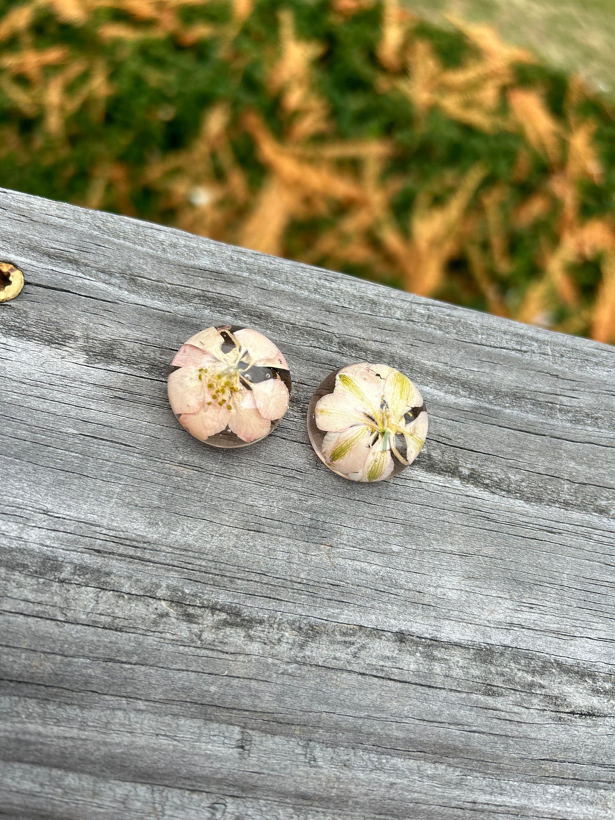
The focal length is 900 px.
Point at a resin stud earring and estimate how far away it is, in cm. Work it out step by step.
Pixel: (229, 386)
Edges: (175, 353), (280, 417)
Size in pixels = sqrt((280 - 175)**2 + (417 - 353)**2) = 123 px
Physical size ~ 1.6 cm
Distance = focal length * physical size / size in pixels = 900 * 1.6 / 123 = 11.7 cm
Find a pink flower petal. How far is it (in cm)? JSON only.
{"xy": [261, 348], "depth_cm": 11.7}
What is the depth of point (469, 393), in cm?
13.0
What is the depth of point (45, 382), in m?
0.120
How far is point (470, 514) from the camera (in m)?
0.126
